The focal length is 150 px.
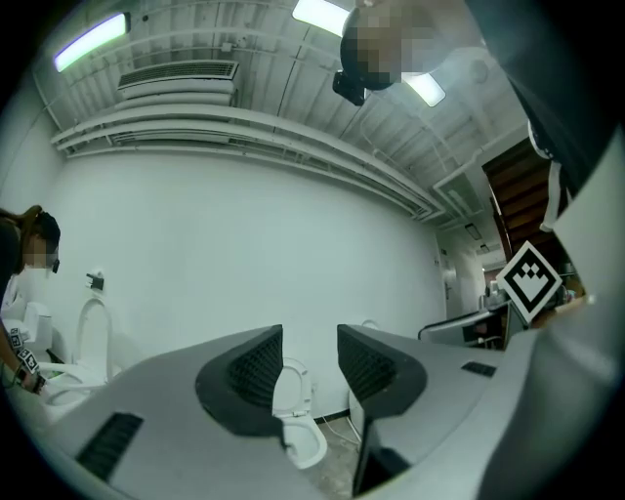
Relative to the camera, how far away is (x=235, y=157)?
1.32 m

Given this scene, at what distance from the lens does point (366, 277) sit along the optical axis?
4.920 ft

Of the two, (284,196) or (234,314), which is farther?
(284,196)

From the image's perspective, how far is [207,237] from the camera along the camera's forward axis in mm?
1028

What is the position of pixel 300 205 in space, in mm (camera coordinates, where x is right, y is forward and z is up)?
(-125, 1444, 470)

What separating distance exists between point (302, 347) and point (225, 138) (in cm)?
211.4

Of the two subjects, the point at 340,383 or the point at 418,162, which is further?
the point at 418,162

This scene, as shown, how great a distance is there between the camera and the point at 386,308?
148.8cm

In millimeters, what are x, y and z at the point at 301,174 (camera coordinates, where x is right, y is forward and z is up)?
(-131, 1579, 898)

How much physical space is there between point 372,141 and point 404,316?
7.241ft

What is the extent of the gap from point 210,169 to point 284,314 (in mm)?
1548

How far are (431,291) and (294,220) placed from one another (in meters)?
2.34

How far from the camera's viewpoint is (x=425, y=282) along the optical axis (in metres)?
1.92

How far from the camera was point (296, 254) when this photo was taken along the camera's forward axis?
1.28 metres

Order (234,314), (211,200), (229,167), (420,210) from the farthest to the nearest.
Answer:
(420,210) → (229,167) → (211,200) → (234,314)

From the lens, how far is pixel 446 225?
8.418 feet

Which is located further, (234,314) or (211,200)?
(211,200)

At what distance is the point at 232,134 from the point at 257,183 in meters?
0.59

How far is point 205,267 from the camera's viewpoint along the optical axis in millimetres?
968

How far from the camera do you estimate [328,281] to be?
1.32 m

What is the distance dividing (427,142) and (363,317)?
223.3 centimetres

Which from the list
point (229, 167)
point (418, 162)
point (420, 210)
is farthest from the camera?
point (420, 210)

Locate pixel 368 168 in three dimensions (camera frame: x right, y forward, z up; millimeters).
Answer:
(645, 1503, 964)
